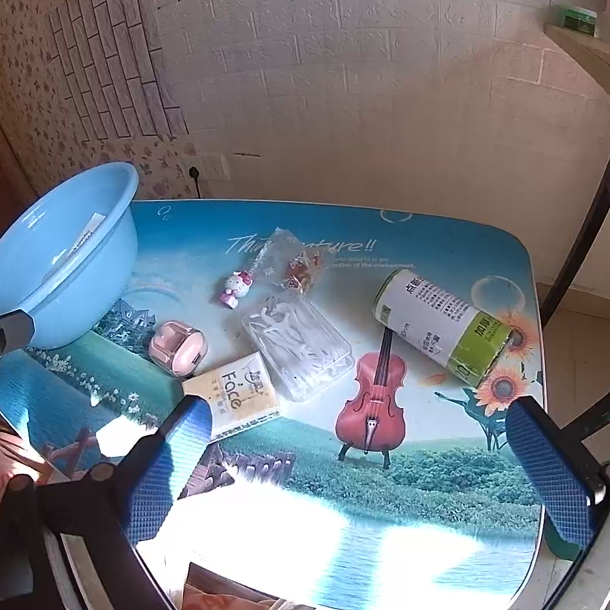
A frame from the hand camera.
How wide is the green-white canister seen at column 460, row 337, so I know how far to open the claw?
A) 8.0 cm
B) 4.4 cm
B
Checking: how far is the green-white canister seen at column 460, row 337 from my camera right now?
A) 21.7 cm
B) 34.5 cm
A
